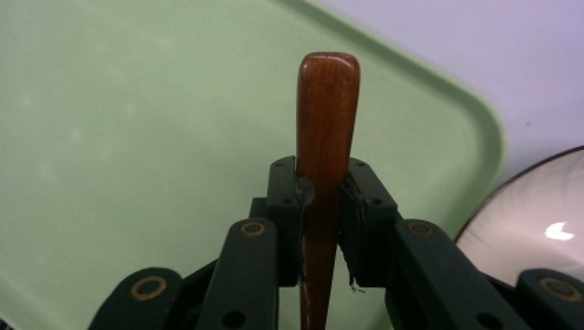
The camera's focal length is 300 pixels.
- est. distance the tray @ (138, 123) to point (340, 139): 15.6 cm
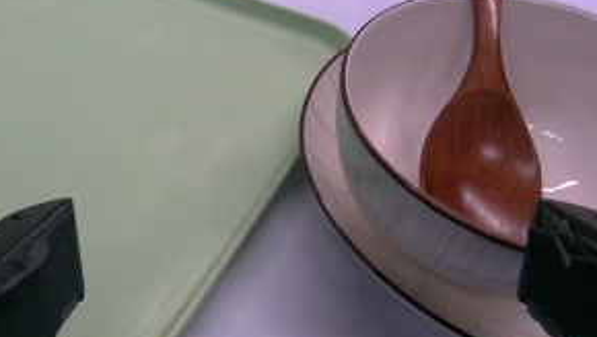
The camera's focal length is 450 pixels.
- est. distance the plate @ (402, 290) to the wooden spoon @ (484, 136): 6.2 cm
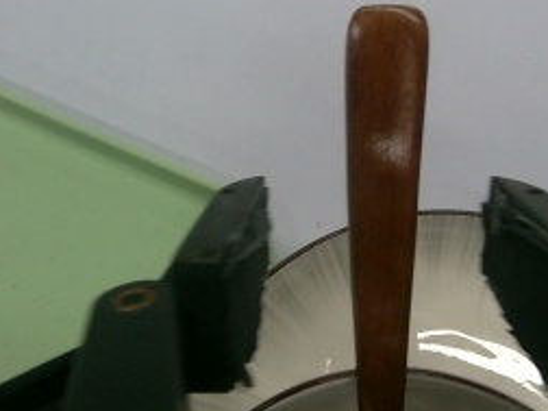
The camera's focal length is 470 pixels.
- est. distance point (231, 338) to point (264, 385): 9.7 cm
